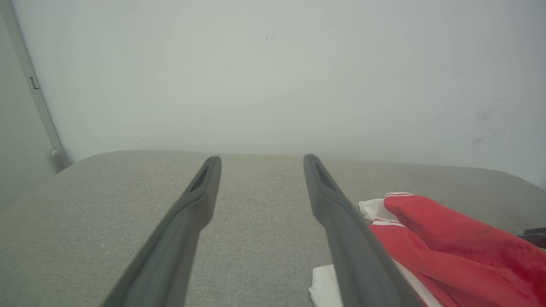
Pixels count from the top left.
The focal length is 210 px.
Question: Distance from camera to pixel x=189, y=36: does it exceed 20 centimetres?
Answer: Yes.

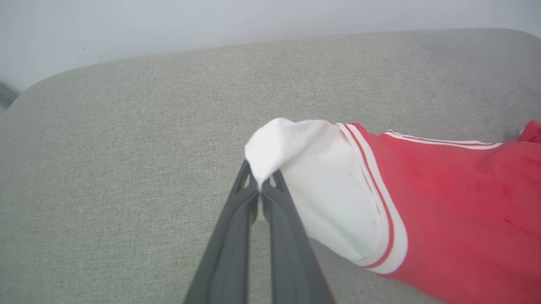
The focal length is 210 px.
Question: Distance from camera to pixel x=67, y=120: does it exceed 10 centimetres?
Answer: Yes.

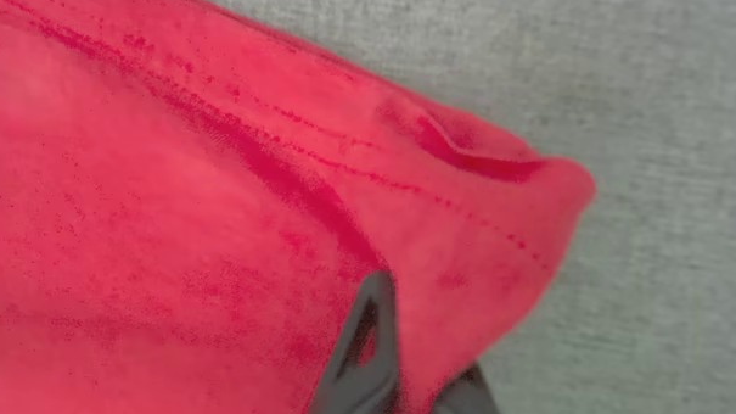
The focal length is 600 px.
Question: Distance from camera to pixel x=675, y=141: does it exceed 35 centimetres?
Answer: No.

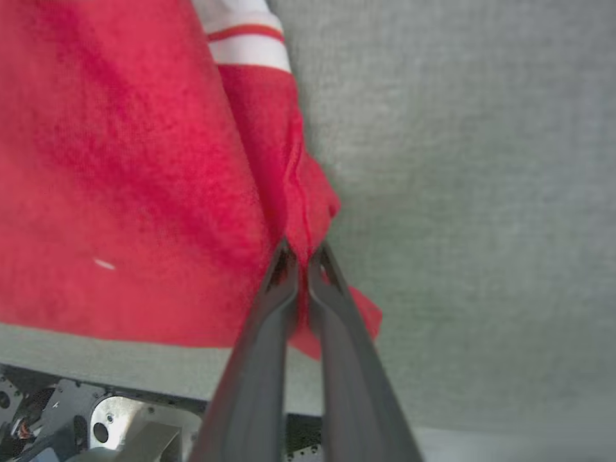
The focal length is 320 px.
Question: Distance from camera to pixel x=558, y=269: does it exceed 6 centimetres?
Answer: Yes.

